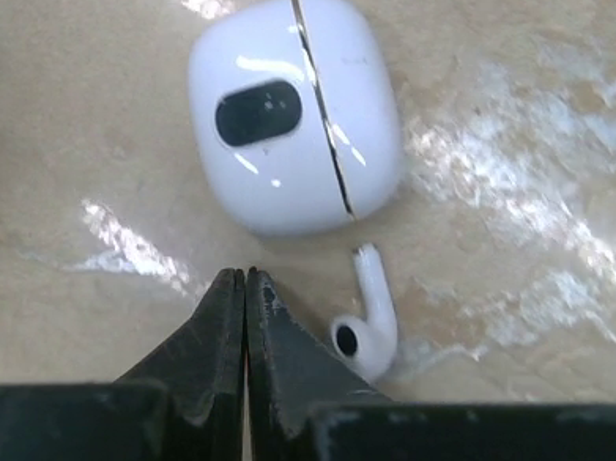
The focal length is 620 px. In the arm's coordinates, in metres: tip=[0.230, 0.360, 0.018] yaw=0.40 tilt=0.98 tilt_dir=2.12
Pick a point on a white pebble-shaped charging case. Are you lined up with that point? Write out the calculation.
White pebble-shaped charging case: pixel (295, 112)
Where the gripper would land if it went straight down: (251, 283)
Offset right in the image ≈ 0.015 m
Offset up in the image ≈ 0.036 m
Image right, in the arm's axes = (cos(yaw), sin(yaw)) = (cos(0.40), sin(0.40)) = (0.921, 0.389)
Image up, in the arm's axes = (-sin(yaw), cos(yaw)) = (-0.389, 0.921)
Move = offset right × image right + offset up × image up = 0.015 × (0.921, 0.389) + 0.036 × (-0.389, 0.921) = (0.000, 0.039) m
Goal = tip + move = (0.230, 0.360) + (0.000, 0.039) = (0.230, 0.399) m
Distance to move = √(0.000² + 0.039²) = 0.039 m
Lined up (within 0.02 m)? 0.039 ≥ 0.02, so no
